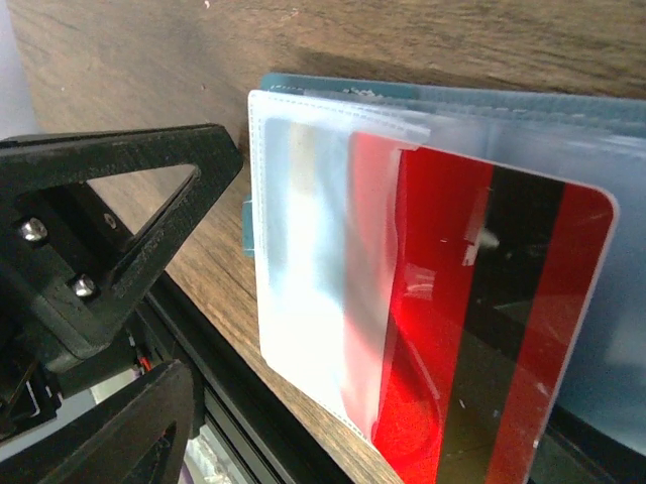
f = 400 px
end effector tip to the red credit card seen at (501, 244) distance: 55 millimeters
